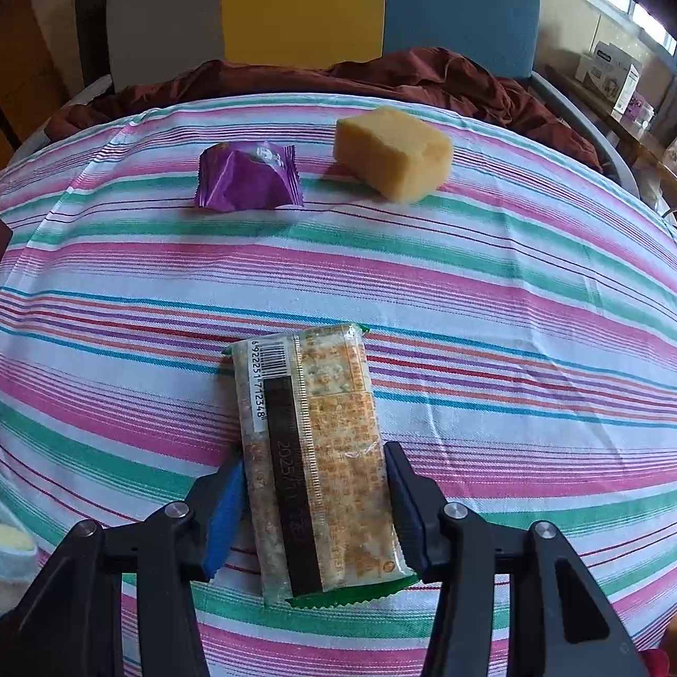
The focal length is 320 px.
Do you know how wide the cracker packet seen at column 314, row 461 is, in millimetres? 47 millimetres
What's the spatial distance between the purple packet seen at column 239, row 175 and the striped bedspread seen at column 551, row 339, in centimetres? 18.8 centimetres
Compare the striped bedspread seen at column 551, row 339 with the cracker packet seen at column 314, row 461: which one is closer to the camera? The cracker packet
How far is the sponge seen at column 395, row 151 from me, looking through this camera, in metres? 0.141 metres
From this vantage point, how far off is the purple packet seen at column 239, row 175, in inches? 5.7 inches
